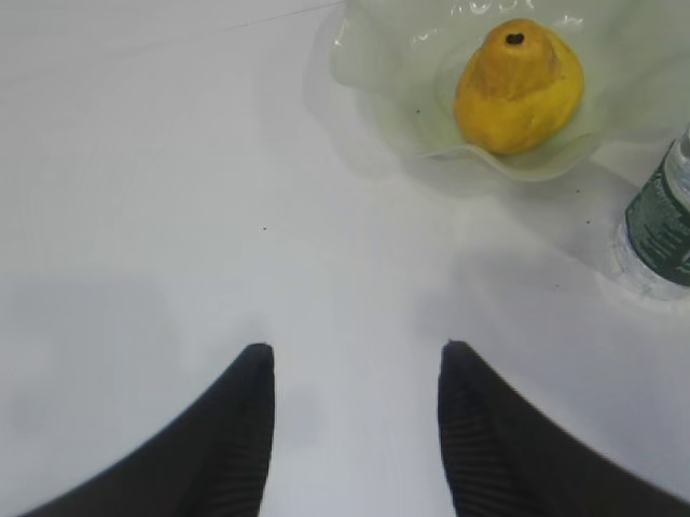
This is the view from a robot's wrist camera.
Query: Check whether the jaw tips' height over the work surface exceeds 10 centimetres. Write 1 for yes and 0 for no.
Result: 1
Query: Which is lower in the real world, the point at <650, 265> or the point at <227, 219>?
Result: The point at <227, 219>
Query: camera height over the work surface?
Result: 29.3 centimetres
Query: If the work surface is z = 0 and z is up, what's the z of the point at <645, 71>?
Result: 2.4 centimetres
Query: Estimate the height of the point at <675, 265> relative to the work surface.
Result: 4.4 centimetres
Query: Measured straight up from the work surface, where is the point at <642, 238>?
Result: 4.1 centimetres
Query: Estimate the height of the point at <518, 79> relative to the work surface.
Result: 6.8 centimetres
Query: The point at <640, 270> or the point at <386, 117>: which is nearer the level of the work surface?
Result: The point at <640, 270>
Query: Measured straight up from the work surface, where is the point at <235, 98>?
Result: 0.0 centimetres
